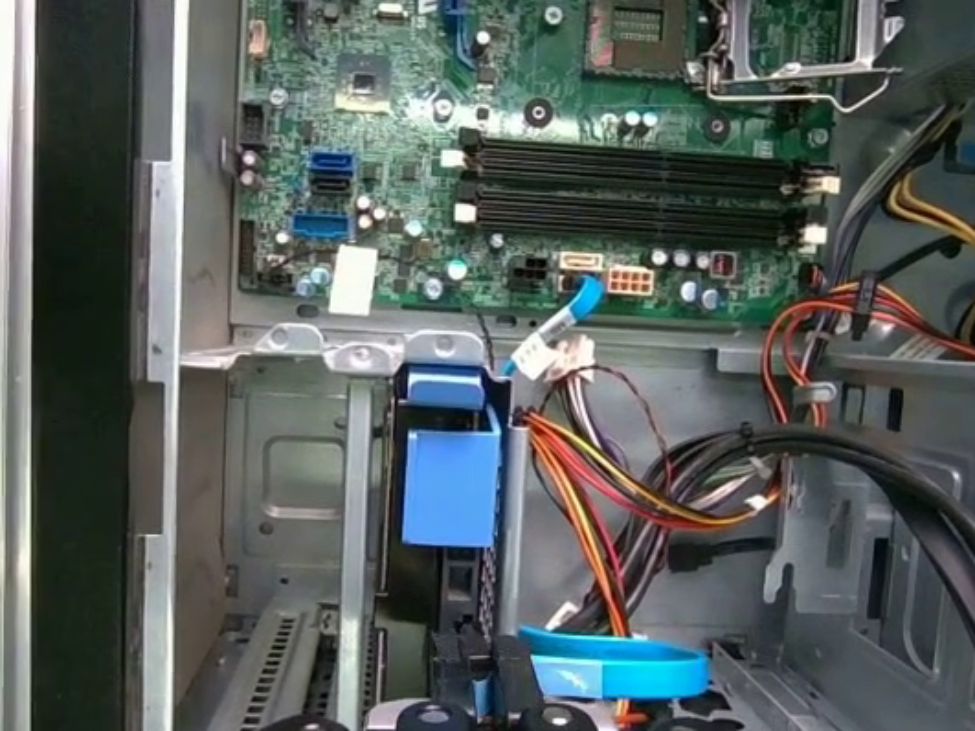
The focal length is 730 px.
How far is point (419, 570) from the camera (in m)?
0.17
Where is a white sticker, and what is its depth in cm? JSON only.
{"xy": [353, 278], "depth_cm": 24.2}
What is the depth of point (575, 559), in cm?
33.0
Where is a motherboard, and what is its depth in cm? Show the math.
Pixel: (483, 111)
Edges: (239, 114), (830, 132)
Apparent size = sqrt((830 - 239)^2 + (132 - 114)^2) = 591 px
Actual size: about 24.6 cm
Distance from the camera = focal length * actual size / apparent size = 730 * 24.6 / 591 = 30.4 cm
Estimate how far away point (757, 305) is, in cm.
31.2
